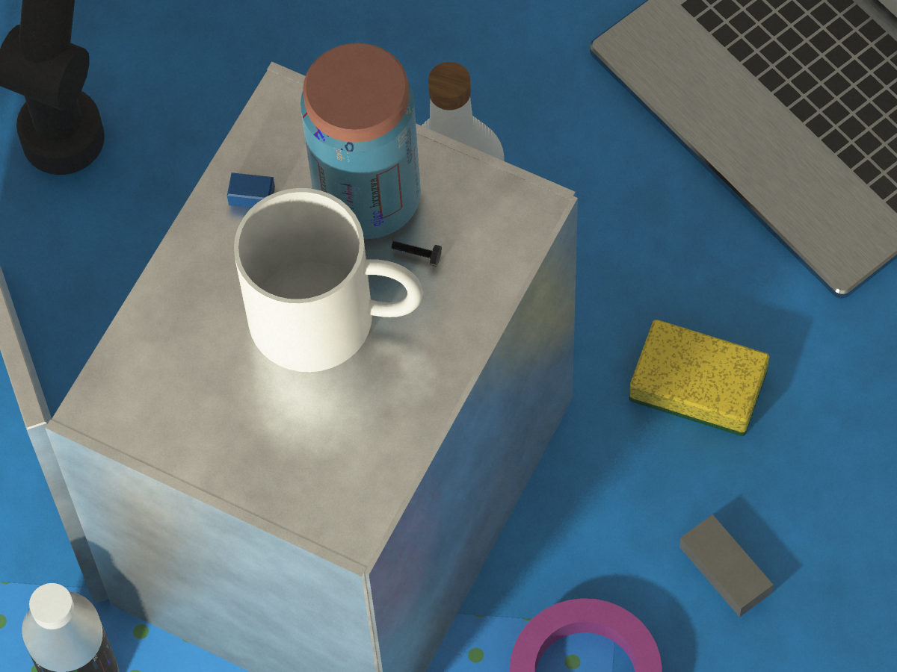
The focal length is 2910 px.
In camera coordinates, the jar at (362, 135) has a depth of 6.1 ft.
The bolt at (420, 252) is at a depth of 6.4 ft.
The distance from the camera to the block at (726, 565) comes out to 7.2 ft.
